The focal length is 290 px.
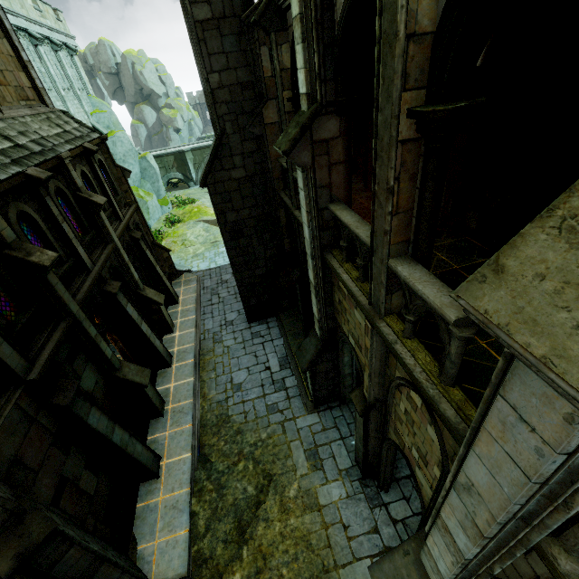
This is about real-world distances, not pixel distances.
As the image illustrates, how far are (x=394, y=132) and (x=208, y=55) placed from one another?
897cm

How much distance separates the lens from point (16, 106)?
425 inches

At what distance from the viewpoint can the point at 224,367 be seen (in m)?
13.6

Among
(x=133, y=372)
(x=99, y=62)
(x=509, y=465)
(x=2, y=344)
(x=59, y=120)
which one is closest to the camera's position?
(x=509, y=465)

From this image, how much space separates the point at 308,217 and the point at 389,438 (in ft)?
18.2

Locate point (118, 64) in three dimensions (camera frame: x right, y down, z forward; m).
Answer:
(-34.02, -44.85, 57.75)

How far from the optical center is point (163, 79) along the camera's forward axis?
5844 centimetres

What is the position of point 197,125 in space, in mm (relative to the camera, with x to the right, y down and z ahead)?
(-20161, -36052, 63562)

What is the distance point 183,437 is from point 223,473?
2.12m

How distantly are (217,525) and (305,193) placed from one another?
32.1 ft

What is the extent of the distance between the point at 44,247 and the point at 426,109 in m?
10.7

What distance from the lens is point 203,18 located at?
878cm

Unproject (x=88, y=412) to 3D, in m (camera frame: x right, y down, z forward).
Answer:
(-5.42, 3.30, 7.79)

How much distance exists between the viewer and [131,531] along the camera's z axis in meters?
8.65

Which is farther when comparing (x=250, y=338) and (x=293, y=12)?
(x=250, y=338)

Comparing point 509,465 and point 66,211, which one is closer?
point 509,465

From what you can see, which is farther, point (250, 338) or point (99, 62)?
point (99, 62)

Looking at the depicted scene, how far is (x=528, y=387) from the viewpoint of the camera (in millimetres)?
1939

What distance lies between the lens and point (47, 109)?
40.7 ft

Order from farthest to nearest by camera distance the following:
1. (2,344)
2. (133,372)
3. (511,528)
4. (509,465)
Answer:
(133,372) → (2,344) → (511,528) → (509,465)

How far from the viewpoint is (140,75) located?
5616 cm

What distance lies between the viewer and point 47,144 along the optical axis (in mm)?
10328

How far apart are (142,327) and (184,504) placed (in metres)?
6.78
